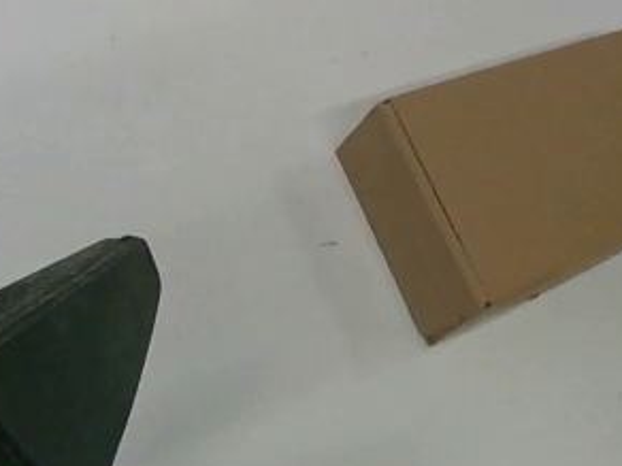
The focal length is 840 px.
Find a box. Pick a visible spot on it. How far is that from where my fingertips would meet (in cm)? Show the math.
Where the fingertips would meet: pixel (394, 252), depth ≈ 15.0 cm
Box: pixel (503, 179), depth ≈ 34.2 cm
Ahead = object depth - fingertip depth = 34.2 - 15.0 = 19.2 cm
Right of the fingertips ≈ 3.9 cm
Down from the fingertips ≈ -0.9 cm
Straight-line distance = sqrt(ahead^2 + right^2 + down^2) = sqrt(19.2^2 + 3.9^2 + (-0.9)^2) = 19.6 cm
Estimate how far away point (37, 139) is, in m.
0.316
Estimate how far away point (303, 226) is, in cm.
35.2
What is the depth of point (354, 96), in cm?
38.7
